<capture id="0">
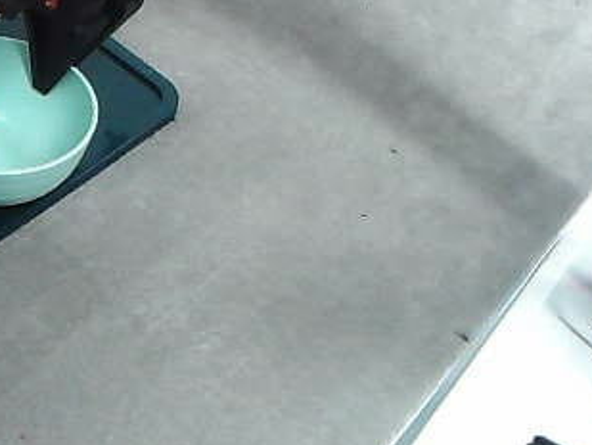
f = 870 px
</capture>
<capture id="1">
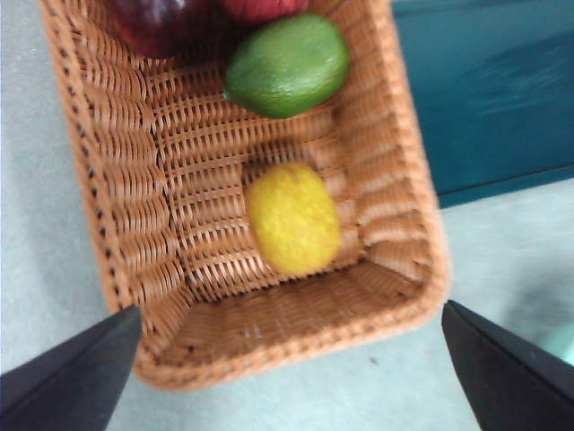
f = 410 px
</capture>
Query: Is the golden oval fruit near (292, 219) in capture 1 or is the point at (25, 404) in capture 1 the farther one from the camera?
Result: The golden oval fruit near (292, 219) in capture 1.
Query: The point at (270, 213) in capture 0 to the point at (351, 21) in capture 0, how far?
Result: 23.7 cm.
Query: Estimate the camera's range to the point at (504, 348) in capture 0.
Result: 56.7 cm.
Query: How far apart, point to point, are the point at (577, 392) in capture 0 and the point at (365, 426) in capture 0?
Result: 14.7 cm.
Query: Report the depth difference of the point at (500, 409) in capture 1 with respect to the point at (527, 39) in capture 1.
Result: -23.7 cm.
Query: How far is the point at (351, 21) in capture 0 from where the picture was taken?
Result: 74.7 cm.
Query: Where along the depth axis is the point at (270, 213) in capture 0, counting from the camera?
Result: 58.6 cm.
